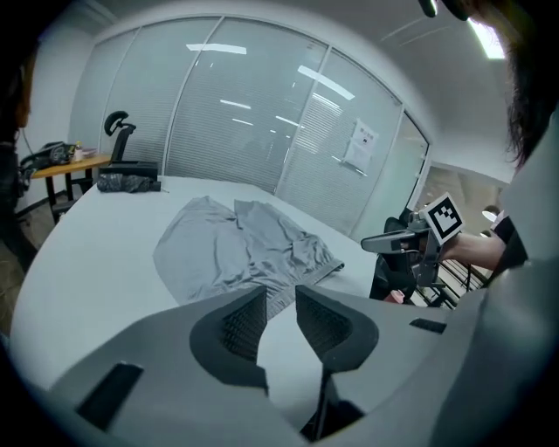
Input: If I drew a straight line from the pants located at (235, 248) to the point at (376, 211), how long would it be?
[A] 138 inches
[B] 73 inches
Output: B
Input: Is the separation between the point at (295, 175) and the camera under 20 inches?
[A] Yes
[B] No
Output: B
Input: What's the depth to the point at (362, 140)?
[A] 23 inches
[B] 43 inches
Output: B
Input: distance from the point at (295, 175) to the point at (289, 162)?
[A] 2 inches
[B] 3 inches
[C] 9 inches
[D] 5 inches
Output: D
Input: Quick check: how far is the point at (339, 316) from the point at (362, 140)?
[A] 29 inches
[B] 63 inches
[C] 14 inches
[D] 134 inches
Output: B
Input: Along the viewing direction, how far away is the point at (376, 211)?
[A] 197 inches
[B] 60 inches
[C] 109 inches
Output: B
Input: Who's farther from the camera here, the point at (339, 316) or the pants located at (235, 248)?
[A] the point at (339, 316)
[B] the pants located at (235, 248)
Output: B
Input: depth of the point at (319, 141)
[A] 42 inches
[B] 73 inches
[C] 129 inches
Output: A
